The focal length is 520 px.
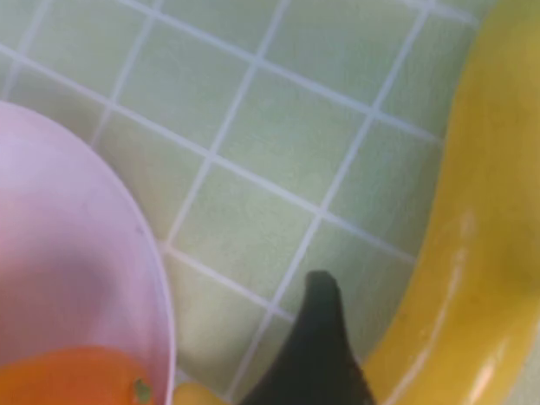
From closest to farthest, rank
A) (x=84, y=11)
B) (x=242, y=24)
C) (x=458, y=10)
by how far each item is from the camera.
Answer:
1. (x=458, y=10)
2. (x=242, y=24)
3. (x=84, y=11)

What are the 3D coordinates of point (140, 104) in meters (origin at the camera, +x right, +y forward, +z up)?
(-0.055, 0.225, 0.042)

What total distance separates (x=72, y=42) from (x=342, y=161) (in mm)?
132

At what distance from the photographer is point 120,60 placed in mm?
229

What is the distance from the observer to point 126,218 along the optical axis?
0.221 meters

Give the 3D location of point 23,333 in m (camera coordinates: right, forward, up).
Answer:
(-0.109, 0.234, -0.058)

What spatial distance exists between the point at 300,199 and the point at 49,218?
11.1 cm

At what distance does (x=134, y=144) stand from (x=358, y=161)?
95 millimetres

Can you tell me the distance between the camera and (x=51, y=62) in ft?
0.781

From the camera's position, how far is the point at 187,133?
0.717ft

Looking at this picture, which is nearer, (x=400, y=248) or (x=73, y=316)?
(x=400, y=248)

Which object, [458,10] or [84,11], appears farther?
[84,11]

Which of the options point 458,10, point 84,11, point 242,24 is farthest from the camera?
point 84,11

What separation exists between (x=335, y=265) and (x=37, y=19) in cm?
17.3

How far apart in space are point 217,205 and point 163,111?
0.047 meters

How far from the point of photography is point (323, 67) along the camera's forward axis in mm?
204

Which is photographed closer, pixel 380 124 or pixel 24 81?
pixel 380 124

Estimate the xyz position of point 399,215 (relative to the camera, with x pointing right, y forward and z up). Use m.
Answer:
(0.047, 0.194, -0.005)

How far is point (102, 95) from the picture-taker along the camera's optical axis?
0.230m

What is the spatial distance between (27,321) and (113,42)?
0.128 metres

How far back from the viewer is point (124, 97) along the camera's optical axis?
0.746 ft

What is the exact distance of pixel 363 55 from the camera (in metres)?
0.200

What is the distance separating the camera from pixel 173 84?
8.71 inches
